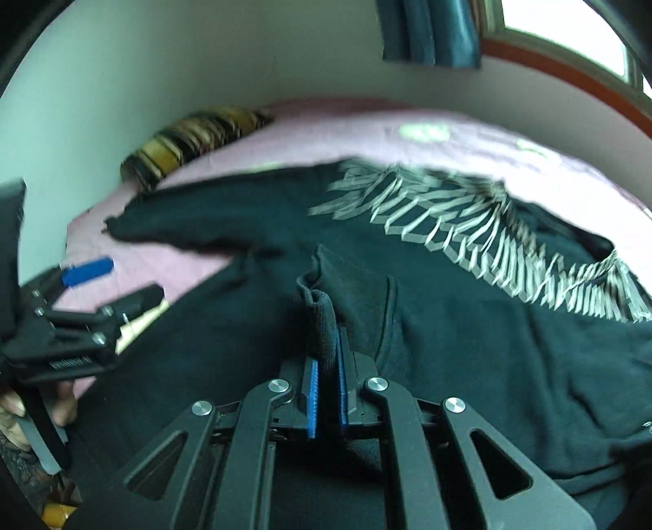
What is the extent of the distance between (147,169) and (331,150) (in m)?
0.444

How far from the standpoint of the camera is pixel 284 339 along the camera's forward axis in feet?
0.534

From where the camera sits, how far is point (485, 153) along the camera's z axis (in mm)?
337

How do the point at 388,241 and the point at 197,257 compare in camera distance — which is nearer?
the point at 388,241

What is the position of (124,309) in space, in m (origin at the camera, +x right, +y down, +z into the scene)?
(-0.126, 0.023, 0.116)

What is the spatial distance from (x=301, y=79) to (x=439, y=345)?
3.595ft

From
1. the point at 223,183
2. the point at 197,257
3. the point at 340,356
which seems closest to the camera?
the point at 340,356

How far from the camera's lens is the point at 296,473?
10.7 cm

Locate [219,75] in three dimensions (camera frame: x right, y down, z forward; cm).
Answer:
(-43.2, -79.0, 69.4)

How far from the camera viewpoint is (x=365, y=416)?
66 mm

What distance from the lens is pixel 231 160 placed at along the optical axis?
44.6cm

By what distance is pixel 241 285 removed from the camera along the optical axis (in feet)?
0.665

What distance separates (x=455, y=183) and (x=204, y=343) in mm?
307

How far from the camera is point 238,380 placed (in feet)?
0.480

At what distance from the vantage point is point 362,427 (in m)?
0.064

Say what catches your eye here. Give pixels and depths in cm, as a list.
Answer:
- black cuff (321, 309): 10.5 cm
- sweater (468, 326): 15.5 cm

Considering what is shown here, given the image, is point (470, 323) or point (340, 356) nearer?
point (340, 356)

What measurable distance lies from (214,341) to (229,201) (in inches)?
8.16
